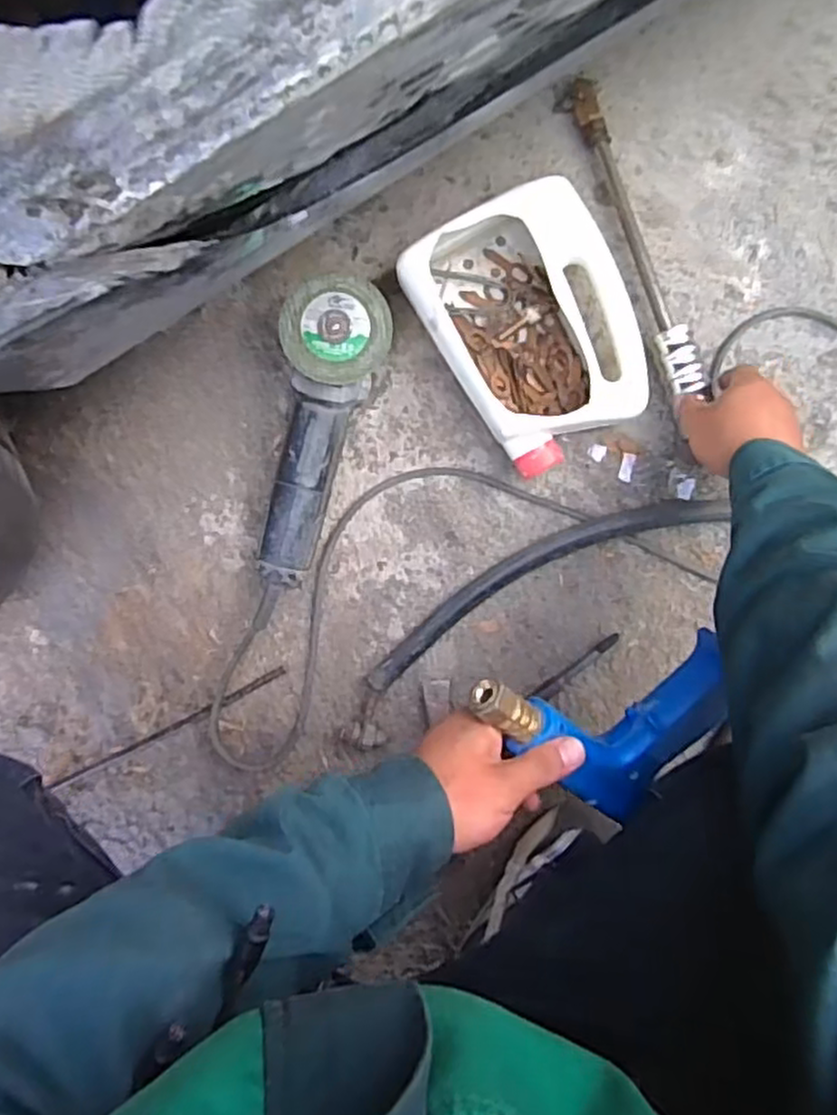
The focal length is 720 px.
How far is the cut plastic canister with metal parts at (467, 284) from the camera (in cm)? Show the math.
Endpoints: (478, 205), (608, 426)
Physical span ≈ 23.6 cm
Apparent span = sqrt((608 - 478)^2 + (426 - 205)^2) = 256 px
Distance from the camera = focal length * physical span / apparent span = 720 * 23.6 / 256 = 66.4 cm
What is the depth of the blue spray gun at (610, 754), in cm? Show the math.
Endpoints: (471, 712), (720, 652)
Physical span ≈ 17.9 cm
Apparent span = sqrt((720 - 471)^2 + (712 - 652)^2) = 256 px
Distance from the camera = focal length * physical span / apparent span = 720 * 17.9 / 256 = 50.3 cm
